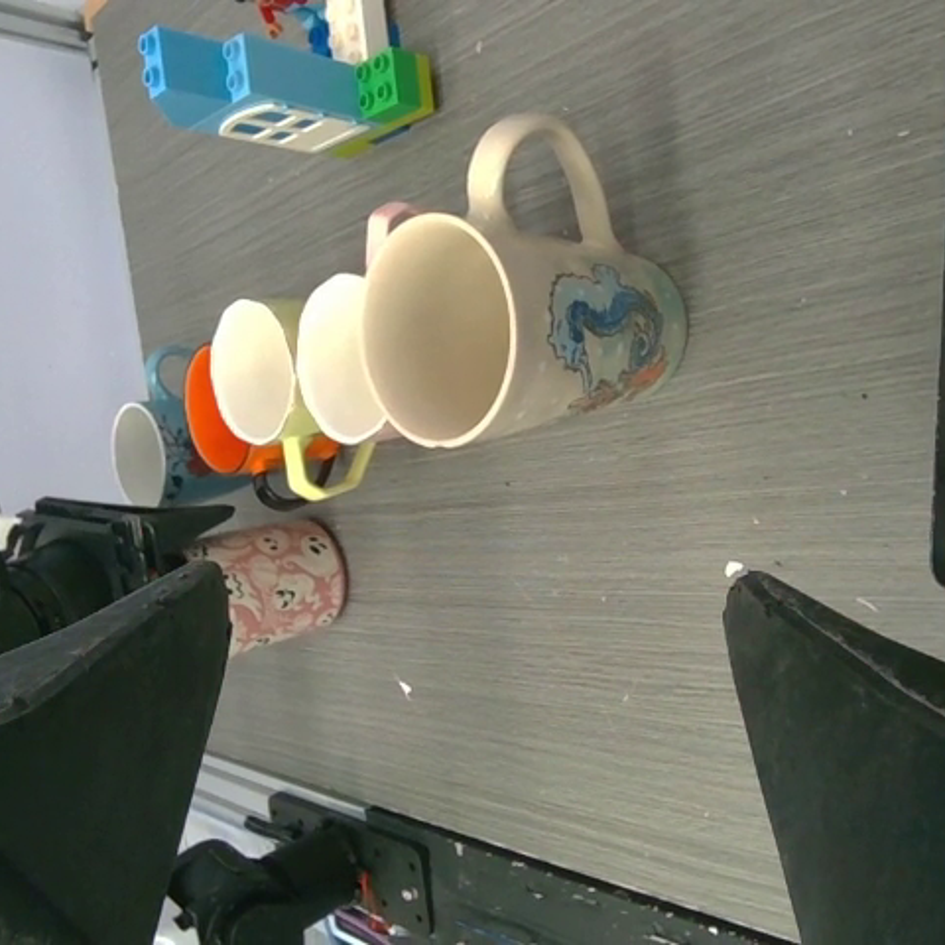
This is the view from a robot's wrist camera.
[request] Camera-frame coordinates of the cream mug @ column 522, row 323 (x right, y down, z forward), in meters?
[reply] 0.012, -0.059, 0.316
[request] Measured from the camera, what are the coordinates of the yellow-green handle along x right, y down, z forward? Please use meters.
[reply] -0.105, 0.005, 0.487
